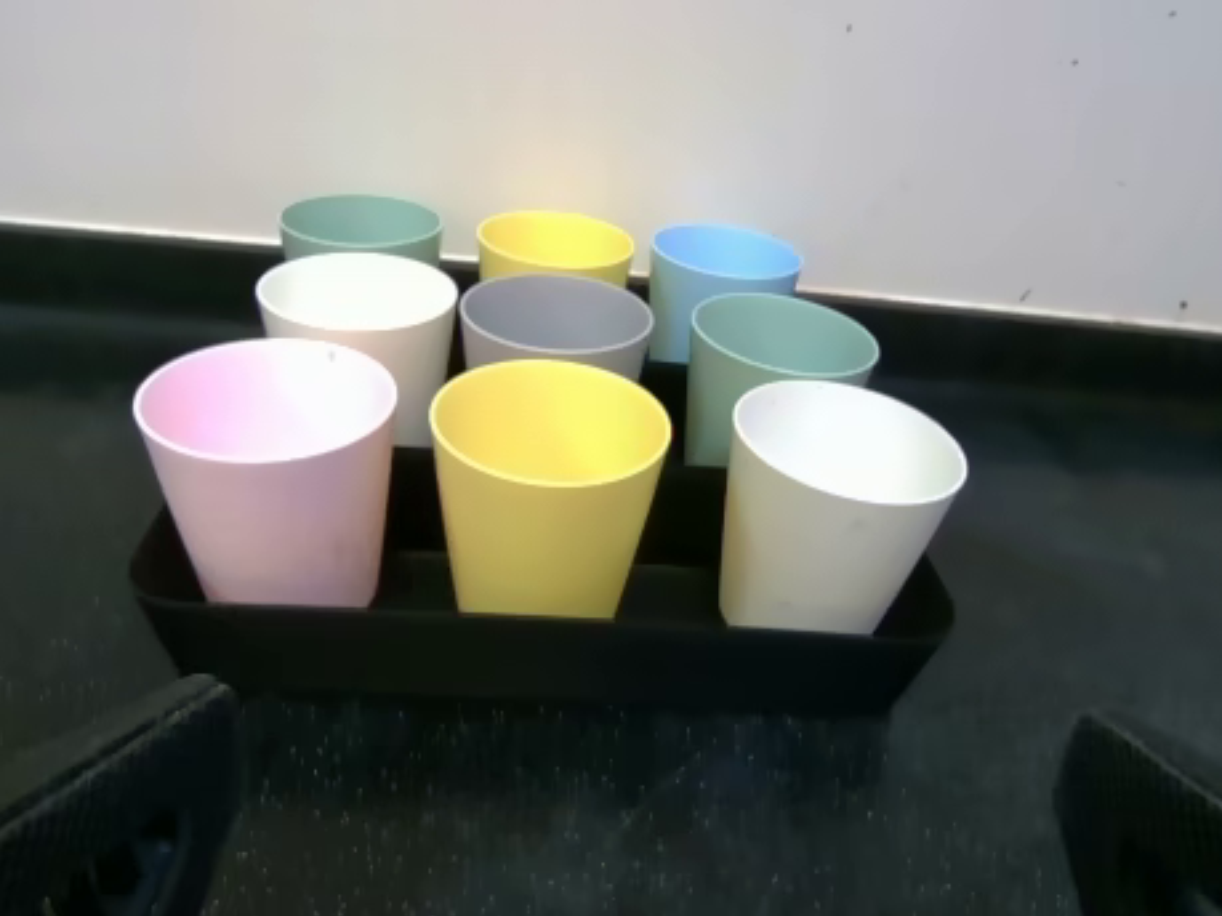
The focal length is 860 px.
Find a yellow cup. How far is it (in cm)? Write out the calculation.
Pixel: (549, 427)
Edges: (549, 360), (549, 613)
Apparent size = 613 - 360 = 253 px
Physical size: about 9.0 cm
Distance = focal length * physical size / apparent size = 860 * 9.0 / 253 = 30.6 cm
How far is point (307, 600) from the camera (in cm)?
27.9
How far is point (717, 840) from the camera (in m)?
0.259
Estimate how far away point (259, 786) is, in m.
0.254
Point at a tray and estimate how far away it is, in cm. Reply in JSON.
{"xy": [400, 648], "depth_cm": 27.1}
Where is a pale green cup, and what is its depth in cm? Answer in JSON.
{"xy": [773, 336], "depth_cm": 39.2}
